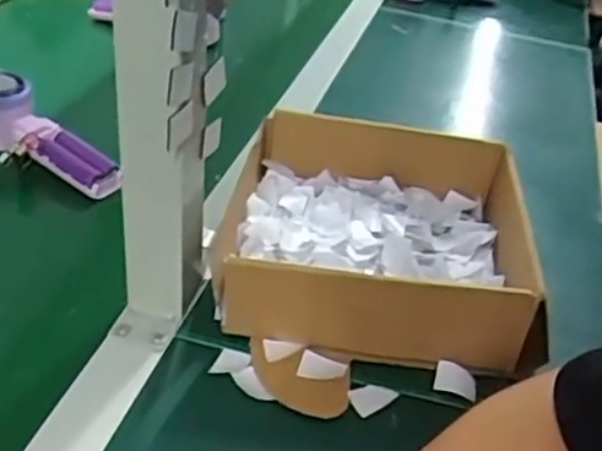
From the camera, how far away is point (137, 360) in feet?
1.621

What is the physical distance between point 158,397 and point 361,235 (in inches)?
7.43

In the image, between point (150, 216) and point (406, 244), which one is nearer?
point (150, 216)

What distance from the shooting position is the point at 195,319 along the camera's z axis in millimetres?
533

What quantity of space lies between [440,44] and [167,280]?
67.1cm

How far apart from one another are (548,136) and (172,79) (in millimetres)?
562

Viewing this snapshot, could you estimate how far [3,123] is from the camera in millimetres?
664

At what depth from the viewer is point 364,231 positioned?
58.0 centimetres

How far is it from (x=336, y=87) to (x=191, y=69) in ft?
2.140

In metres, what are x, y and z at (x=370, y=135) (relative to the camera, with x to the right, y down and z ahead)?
(0.059, -0.076, 0.639)

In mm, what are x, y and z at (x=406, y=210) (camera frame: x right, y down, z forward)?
(87, -13, 627)

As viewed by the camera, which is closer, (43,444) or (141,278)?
(43,444)

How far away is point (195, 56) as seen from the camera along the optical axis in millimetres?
430

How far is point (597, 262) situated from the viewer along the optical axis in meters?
0.630

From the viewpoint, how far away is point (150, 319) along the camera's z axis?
524 millimetres

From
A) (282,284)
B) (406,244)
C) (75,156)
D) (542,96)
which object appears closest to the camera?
(282,284)

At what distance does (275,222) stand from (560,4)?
0.831 m

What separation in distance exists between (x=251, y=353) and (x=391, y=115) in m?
0.671

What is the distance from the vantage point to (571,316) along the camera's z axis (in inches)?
22.17

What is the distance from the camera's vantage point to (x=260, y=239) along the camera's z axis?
556mm

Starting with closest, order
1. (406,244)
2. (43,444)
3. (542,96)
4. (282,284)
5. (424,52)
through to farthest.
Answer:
(43,444), (282,284), (406,244), (542,96), (424,52)

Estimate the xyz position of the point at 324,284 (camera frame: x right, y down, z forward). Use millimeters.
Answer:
(15, 37, 477)

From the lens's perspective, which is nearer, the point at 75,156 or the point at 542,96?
the point at 75,156
